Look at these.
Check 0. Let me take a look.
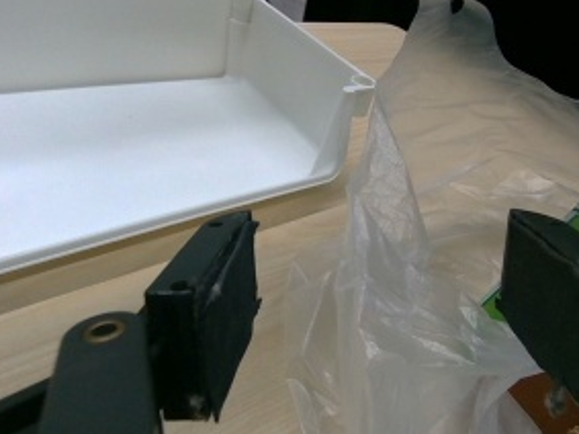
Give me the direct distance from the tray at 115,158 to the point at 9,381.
16.2 cm

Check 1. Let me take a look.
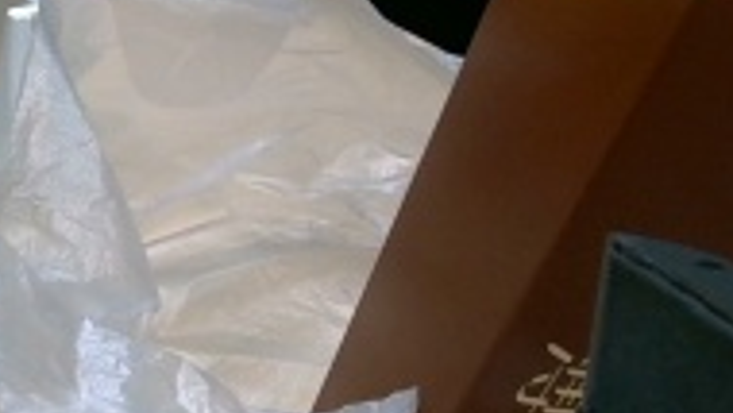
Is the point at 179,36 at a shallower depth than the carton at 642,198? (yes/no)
No

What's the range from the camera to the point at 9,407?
13.5 cm

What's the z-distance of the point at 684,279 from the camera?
8.9 cm

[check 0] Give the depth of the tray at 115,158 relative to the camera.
32.1 cm

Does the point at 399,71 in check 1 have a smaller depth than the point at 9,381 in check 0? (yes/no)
No

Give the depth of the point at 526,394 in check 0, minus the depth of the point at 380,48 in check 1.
-14.0 cm

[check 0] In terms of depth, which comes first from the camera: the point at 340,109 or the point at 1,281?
The point at 1,281

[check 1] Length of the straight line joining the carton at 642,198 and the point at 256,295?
20.8 cm

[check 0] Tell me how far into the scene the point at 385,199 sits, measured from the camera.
17.4 cm

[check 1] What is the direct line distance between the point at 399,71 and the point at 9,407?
21.1 cm

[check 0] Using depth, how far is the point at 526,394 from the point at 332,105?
24.2 cm

